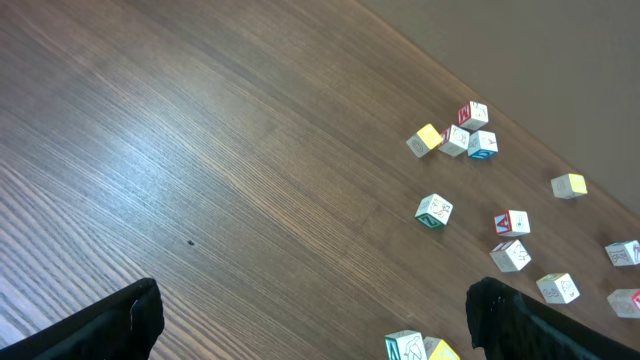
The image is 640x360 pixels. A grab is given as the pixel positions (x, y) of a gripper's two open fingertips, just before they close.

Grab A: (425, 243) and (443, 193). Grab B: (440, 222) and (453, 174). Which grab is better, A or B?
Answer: A

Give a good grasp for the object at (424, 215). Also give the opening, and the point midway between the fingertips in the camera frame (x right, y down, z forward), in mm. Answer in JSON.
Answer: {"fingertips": [[416, 198], [441, 229]], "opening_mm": 51, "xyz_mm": [143, 43, 425]}

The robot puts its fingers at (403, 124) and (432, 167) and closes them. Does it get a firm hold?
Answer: Yes

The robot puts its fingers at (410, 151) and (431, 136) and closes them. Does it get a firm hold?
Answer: Yes

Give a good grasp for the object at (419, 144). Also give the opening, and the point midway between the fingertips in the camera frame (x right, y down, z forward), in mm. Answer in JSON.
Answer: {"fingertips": [[411, 127], [431, 159]], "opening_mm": 54, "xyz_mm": [144, -53, 462]}

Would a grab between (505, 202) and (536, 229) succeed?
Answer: No

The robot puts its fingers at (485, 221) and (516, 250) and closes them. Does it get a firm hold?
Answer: No

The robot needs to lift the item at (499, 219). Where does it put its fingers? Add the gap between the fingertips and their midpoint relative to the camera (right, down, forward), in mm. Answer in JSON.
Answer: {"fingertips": [[489, 211], [521, 238]], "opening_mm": 59, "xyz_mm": [261, 62, 454]}

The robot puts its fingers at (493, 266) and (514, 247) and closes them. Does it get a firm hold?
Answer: Yes

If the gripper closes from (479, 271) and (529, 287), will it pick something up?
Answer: No

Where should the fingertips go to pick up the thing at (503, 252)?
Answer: [[482, 242], [524, 276]]

